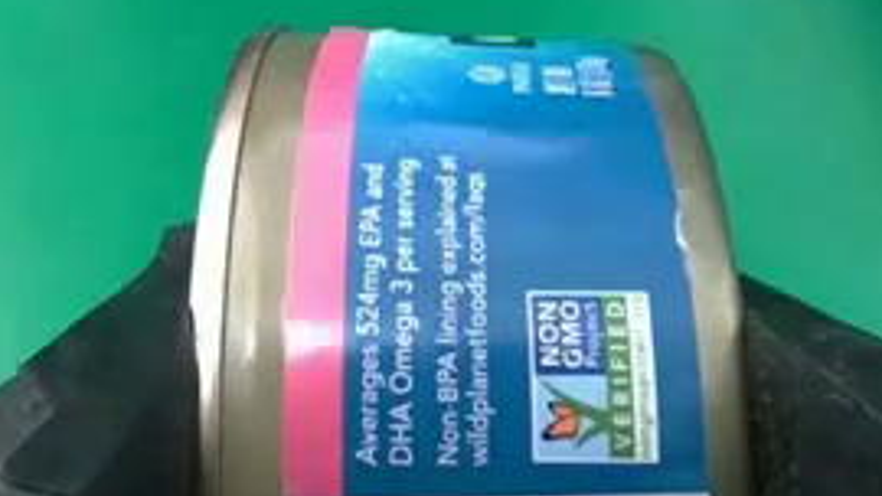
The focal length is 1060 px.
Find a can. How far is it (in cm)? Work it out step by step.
Location: (472, 314)
Edges: (200, 357), (739, 357)
Apparent size = 739 - 200 = 539 px
True size ~ 4.3 cm
Distance from the camera = focal length * true size / apparent size = 1060 * 4.3 / 539 = 8.5 cm
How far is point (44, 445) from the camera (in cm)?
6.5
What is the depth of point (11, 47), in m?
0.447
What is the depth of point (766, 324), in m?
0.083
